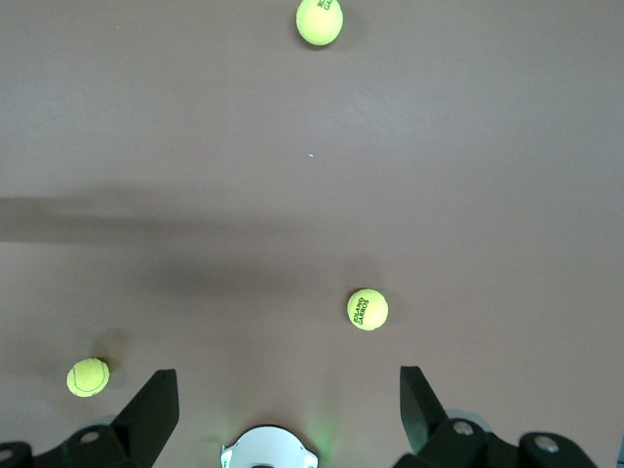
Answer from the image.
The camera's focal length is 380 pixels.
The picture puts the surface at (199, 370) at a depth of 71 cm.
distance from the surface at (166, 96) to the surface at (465, 313) is roughly 64 cm
Between the surface at (544, 116) and the surface at (240, 33), the distance is 50 cm.
Looking through the camera, the surface at (166, 96) is about 61 cm away.
The estimated depth of the surface at (465, 313) from the camera is 68 cm.
Along the camera's viewing axis, the surface at (544, 116) is 61 cm out.
From the camera's viewpoint, the farther of the surface at (240, 33) and the surface at (112, 283) is the surface at (112, 283).
The surface at (504, 299) has a depth from the camera of 67 cm.
